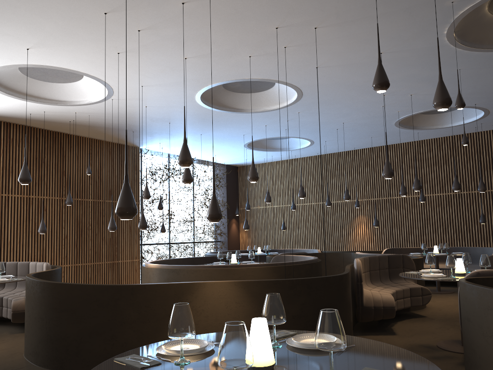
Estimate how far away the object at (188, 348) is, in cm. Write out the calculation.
Endpoints: (156, 349), (214, 344)
True size ≈ 33.1 cm
Size in pixels = √((214 - 156)² + (349 - 344)²) = 58 px
Focal length ≈ 430 px
Distance = focal length · true size / size in pixels = 430 · 33.1 / 58 = 245.4 cm
